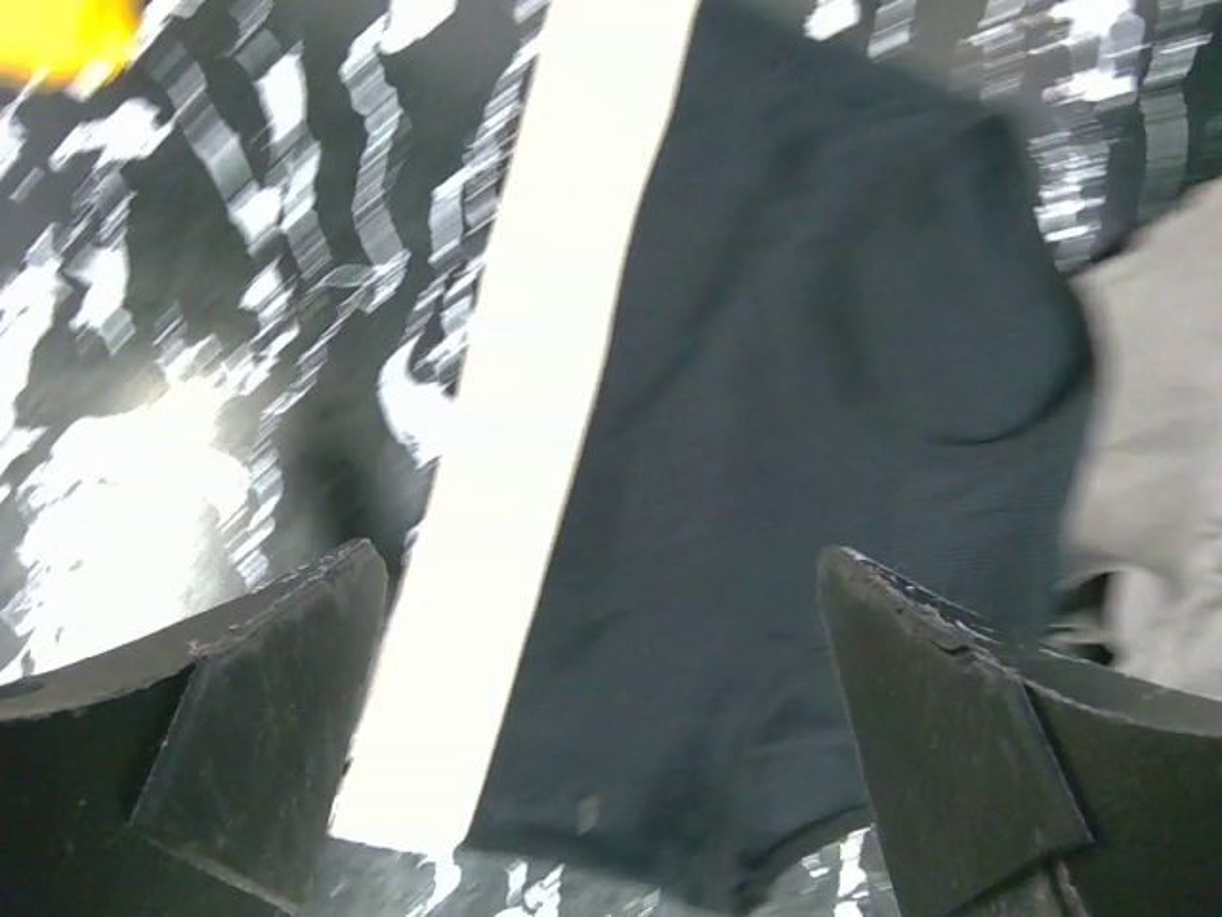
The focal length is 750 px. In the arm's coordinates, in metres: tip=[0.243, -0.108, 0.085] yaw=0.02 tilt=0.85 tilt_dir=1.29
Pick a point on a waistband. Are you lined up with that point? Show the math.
Waistband: at (518, 480)
Spot straight below the gripper: (521, 514)
Gap right in the image ≈ -0.002 m
Gap up in the image ≈ 0.010 m
Image right, in the arm's axes = (cos(yaw), sin(yaw)) = (cos(0.02), sin(0.02)) = (1.000, 0.020)
Image up, in the arm's axes = (-sin(yaw), cos(yaw)) = (-0.020, 1.000)
Move = gap right × image right + gap up × image up = -0.002 × (1.000, 0.020) + 0.010 × (-0.020, 1.000) = (-0.002, 0.010) m
Target = tip + move = (0.243, -0.108) + (-0.002, 0.010) = (0.241, -0.098) m
Distance to move = √((-0.002)² + 0.010²) = 0.010 m
Lined up (within 0.02 m)? 0.010 < 0.02, so yes
